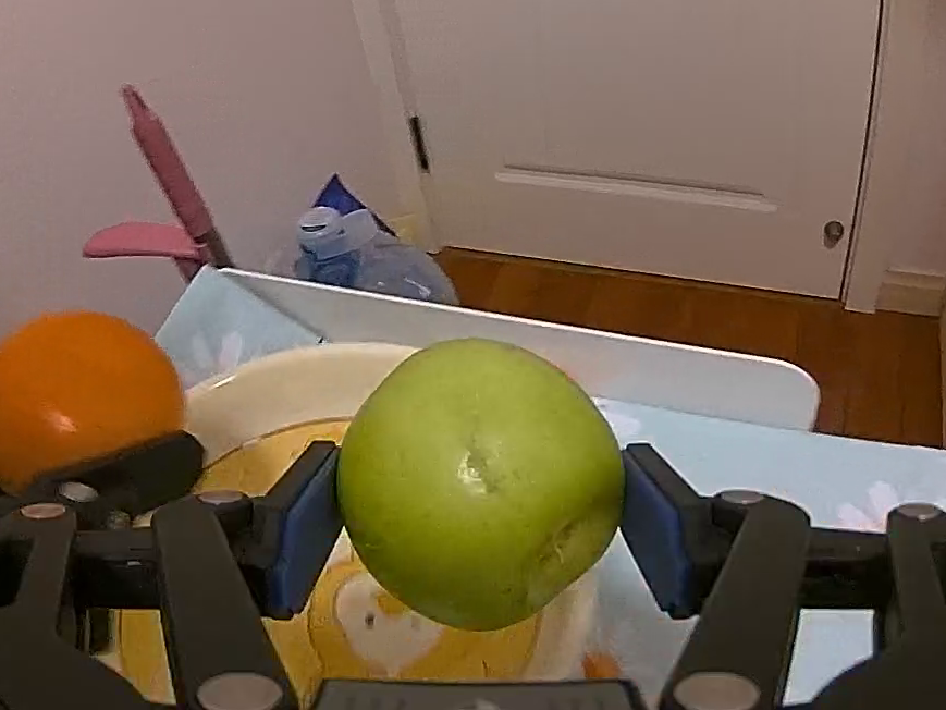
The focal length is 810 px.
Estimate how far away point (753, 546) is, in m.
0.084
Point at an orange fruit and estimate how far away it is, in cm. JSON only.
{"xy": [80, 386], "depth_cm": 17.9}
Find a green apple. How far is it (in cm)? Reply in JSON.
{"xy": [478, 469], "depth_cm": 11.6}
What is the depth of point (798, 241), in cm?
128.8
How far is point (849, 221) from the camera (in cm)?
122.4
